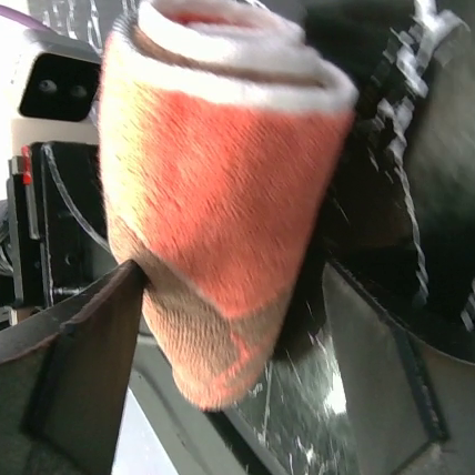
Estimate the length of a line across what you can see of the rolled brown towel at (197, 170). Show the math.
Actual span ≈ 11.1 cm
Edges: (146, 322), (254, 7)
Span in pixels = √((254 − 146)² + (322 − 7)²) = 333 px
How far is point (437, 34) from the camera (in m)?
0.101
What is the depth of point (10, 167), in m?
0.234
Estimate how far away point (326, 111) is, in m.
0.110
